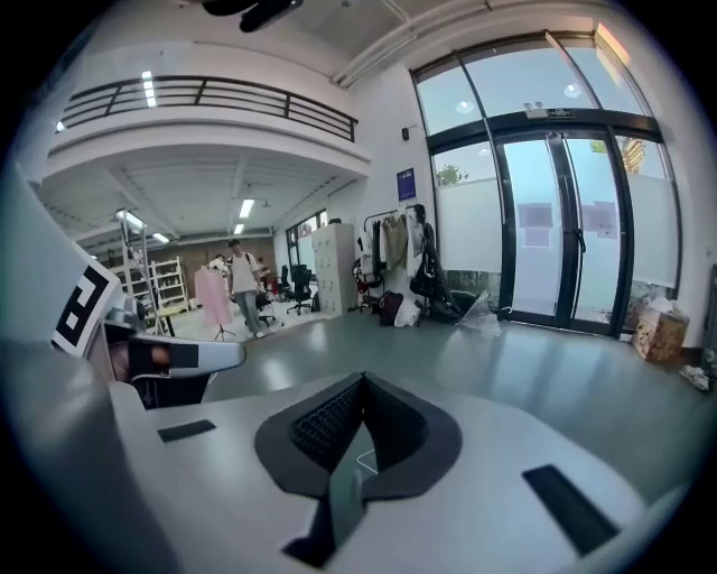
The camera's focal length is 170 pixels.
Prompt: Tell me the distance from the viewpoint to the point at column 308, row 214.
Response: about 15.1 feet

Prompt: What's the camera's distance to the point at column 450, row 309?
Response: about 6.8 feet

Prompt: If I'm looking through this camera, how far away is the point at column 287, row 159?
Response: about 6.1 feet

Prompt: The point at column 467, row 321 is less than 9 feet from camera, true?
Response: yes

